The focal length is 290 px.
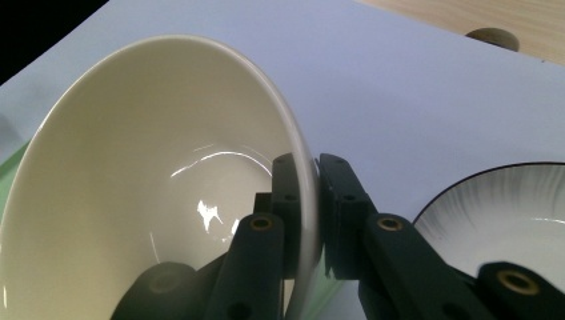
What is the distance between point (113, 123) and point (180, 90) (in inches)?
1.66

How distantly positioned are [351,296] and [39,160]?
19.5 centimetres

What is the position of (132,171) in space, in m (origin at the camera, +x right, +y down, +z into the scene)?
(-0.079, 0.006, 0.153)

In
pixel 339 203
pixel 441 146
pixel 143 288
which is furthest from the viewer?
pixel 441 146

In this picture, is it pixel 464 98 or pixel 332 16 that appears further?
pixel 332 16

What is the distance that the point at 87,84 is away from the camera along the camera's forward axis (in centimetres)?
11.7

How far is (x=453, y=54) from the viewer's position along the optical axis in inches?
10.39

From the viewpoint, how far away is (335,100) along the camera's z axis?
0.901ft

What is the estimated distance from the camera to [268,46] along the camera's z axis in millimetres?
332

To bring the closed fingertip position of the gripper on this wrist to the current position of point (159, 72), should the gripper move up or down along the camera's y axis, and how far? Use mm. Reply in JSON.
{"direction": "up", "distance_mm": 42}

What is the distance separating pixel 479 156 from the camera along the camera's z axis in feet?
0.71

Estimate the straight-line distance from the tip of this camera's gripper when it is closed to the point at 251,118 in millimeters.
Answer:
33

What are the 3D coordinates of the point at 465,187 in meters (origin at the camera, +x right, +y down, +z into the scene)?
(0.117, 0.018, 0.183)

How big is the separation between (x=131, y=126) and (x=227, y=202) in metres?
0.06

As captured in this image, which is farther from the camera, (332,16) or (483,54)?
(332,16)

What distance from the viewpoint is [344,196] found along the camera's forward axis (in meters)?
0.07

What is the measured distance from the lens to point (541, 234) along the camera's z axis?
0.18 metres

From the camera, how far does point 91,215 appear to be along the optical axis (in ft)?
0.48

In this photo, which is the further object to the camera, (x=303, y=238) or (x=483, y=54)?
(x=483, y=54)

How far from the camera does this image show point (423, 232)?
0.18m

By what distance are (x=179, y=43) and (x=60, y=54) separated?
1.584 ft

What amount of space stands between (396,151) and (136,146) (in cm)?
19.0

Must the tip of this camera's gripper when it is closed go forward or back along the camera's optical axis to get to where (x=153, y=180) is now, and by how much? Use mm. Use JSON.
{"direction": "forward", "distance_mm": 45}

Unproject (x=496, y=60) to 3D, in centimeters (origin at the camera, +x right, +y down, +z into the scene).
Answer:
(18.7, -8.6, 25.0)

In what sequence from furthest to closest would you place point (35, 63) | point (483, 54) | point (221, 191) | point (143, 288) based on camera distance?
point (35, 63), point (483, 54), point (221, 191), point (143, 288)

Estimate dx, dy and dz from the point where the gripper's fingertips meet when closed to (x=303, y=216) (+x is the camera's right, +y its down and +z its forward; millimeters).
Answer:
(-3, 8, -37)

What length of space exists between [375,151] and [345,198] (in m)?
0.18
